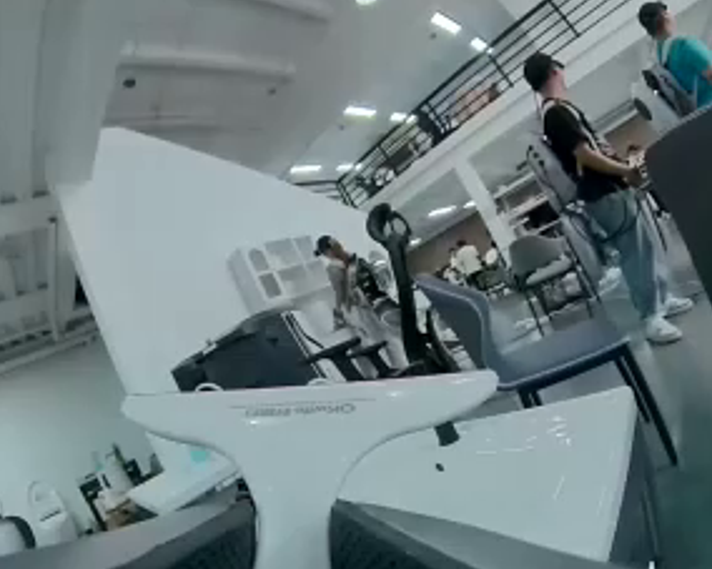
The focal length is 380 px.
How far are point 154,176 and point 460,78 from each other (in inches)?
182.28

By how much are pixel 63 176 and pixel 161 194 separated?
1275 millimetres

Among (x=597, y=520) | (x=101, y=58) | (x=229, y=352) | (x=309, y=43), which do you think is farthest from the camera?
(x=309, y=43)

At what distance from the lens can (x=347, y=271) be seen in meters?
3.262

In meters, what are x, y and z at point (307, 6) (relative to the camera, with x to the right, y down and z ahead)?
(-0.607, -4.197, 5.028)

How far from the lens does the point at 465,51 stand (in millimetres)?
5243

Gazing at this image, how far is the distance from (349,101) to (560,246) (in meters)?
4.799

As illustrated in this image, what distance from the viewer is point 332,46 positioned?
5.736 meters

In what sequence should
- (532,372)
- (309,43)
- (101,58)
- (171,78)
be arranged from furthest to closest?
1. (309,43)
2. (171,78)
3. (101,58)
4. (532,372)

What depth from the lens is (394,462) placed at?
0.783 m

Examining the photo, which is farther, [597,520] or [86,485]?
[86,485]

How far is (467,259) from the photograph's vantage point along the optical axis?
217.84 inches

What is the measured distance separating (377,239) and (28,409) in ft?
15.067

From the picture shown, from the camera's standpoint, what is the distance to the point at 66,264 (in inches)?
110.33

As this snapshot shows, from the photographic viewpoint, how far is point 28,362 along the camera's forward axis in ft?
11.436

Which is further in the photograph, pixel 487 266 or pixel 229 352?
pixel 487 266

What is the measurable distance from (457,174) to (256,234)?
3.411 metres

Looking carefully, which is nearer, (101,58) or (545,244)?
(101,58)

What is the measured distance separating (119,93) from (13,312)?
343.7 cm

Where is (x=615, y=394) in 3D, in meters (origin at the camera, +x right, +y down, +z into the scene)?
(0.443, 0.176, 0.573)

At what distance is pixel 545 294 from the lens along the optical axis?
3.377 meters

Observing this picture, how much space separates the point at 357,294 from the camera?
3239 mm

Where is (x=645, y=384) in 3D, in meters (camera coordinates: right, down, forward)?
(0.795, 0.253, 0.901)
